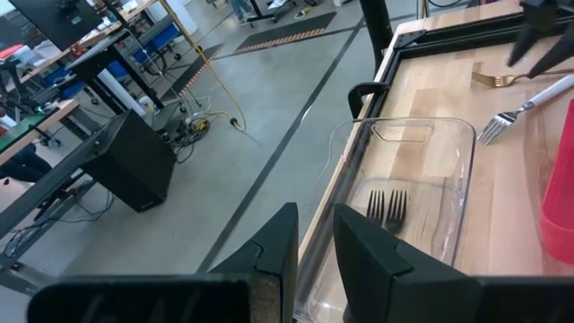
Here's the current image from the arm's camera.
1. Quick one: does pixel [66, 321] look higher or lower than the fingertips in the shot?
In the shot, pixel [66, 321] appears lower than the fingertips.
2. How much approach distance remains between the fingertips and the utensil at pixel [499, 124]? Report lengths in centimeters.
That'd be 30.5 cm.
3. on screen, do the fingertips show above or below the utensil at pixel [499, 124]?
In the camera image, the fingertips are below the utensil at pixel [499, 124].
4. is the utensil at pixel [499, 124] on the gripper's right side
yes
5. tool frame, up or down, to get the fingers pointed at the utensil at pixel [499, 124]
Move the gripper down.
